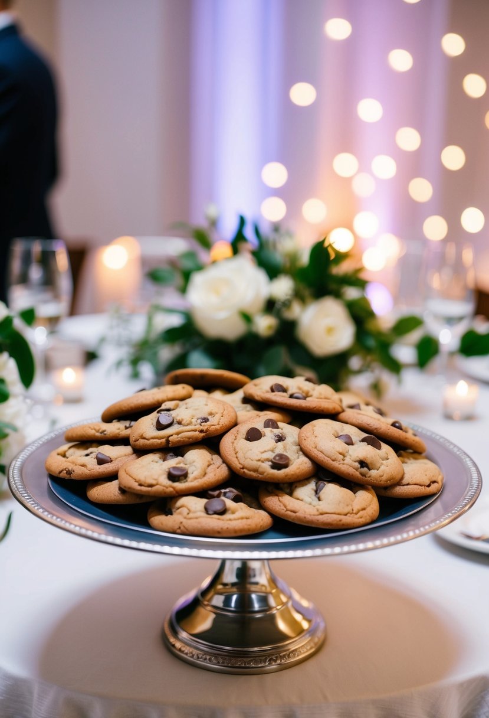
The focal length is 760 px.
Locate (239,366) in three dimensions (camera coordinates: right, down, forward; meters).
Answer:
(-0.01, 0.01, 1.43)

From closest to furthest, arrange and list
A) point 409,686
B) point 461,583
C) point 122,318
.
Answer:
point 409,686 < point 461,583 < point 122,318

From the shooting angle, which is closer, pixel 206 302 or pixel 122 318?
pixel 206 302

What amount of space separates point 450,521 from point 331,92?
12.3 feet

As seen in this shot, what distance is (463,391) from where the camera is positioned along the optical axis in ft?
4.88

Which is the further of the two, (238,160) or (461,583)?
(238,160)

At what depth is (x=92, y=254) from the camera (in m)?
4.28

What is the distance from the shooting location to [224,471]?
28.1 inches

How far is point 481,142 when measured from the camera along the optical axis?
136 inches

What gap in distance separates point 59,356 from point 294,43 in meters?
2.89

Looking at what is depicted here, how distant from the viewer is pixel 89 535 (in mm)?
625

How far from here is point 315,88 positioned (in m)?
4.10

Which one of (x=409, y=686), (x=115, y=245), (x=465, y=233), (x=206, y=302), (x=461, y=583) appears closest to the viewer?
(x=409, y=686)

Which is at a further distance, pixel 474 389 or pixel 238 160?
pixel 238 160

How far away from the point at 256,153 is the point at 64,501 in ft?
13.0

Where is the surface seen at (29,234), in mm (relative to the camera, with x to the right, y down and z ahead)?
(-1012, -586, 3564)

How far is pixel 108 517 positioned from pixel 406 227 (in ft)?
11.3

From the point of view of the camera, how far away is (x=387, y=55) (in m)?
3.78

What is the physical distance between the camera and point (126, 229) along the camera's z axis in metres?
4.89

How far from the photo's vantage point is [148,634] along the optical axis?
0.78 metres

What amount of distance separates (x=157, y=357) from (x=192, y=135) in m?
3.46

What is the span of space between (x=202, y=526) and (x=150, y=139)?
4309mm

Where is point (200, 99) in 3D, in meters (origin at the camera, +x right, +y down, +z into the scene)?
(-0.26, -1.57, 4.58)
